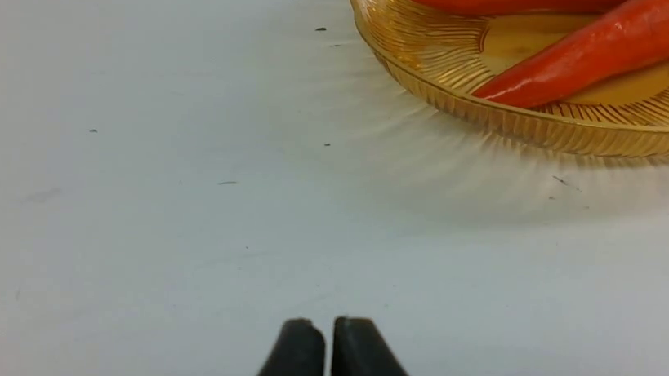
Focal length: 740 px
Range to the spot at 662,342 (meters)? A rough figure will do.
About 0.28 m.
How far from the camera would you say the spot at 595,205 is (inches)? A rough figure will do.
About 13 in.
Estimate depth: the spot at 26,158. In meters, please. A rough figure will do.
Its depth is about 0.36 m.
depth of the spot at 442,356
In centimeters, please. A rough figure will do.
That's 27 cm.
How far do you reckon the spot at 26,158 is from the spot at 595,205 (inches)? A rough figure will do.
About 11 in apart.
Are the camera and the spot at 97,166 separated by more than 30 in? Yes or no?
no
